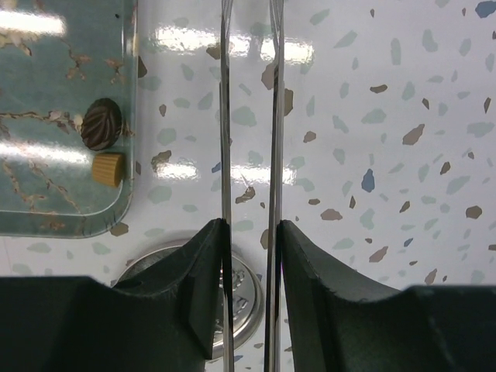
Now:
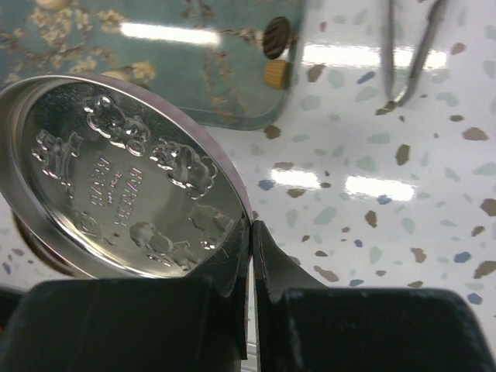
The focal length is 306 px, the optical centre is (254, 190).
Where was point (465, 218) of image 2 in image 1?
hidden
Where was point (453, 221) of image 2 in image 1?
hidden
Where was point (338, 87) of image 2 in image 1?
[190, 177]
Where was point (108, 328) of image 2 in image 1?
on the gripper
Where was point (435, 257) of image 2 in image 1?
hidden
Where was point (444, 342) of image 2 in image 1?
on the gripper
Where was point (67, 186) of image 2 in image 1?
out of view
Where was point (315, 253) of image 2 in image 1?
hidden
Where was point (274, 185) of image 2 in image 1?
hidden
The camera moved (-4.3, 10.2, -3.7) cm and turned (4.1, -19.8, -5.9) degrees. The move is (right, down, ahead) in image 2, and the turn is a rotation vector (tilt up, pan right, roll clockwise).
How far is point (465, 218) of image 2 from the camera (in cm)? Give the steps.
Match in image 1: hidden, so can't triangulate
Depth by eye ~ 29.4 cm
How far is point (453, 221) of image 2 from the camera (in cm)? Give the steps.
Match in image 1: hidden, so can't triangulate
Depth by eye ~ 29.7 cm
